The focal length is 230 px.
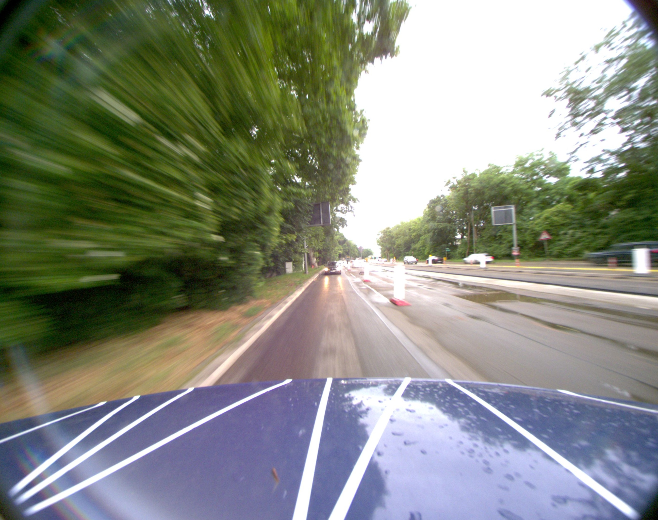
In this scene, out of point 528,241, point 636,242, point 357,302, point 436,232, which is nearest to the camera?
point 357,302

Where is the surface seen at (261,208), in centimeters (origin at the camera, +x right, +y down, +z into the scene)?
(-165, -130, 552)

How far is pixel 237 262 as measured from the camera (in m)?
7.28

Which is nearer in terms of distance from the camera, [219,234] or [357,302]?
[219,234]

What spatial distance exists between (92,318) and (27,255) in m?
2.65

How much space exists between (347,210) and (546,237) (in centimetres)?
4061

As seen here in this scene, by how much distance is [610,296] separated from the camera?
25.3 feet

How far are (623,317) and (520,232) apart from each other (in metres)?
33.7

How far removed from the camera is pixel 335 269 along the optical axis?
25663 millimetres

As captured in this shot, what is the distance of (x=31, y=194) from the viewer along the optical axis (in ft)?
8.26

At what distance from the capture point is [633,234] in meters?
18.9

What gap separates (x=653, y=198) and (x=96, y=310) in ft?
113

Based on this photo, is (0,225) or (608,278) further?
(608,278)

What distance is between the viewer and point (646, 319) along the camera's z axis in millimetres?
5324

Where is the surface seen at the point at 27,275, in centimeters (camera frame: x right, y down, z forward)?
(-311, 14, 238)

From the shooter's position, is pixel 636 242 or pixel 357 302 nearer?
pixel 357 302

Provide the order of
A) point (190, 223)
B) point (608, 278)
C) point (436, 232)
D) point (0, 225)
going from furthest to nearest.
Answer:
point (436, 232), point (608, 278), point (190, 223), point (0, 225)

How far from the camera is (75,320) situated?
14.2 ft

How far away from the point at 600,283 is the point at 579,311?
19.2 feet

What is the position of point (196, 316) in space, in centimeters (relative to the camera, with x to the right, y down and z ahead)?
(-396, 159, 682)

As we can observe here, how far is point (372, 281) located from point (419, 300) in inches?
330

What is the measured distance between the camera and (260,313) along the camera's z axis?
6963mm

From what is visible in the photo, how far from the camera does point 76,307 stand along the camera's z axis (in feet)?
14.0
